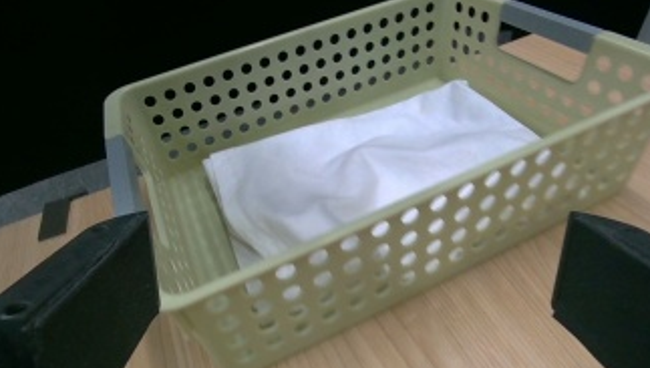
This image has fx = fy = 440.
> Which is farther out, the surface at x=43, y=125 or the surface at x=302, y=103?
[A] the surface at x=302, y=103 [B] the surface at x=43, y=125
[B]
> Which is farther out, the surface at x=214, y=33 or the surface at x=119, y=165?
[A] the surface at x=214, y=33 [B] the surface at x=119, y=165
[A]
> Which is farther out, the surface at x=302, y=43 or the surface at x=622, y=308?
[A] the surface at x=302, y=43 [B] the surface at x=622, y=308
[A]
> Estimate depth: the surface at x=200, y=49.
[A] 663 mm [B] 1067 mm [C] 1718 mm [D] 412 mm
[B]
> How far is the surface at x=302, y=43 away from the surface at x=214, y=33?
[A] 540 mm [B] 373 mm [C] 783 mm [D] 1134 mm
[C]
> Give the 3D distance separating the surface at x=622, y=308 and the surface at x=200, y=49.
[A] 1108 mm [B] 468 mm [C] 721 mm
[A]
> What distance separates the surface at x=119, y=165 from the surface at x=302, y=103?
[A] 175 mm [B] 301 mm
[A]
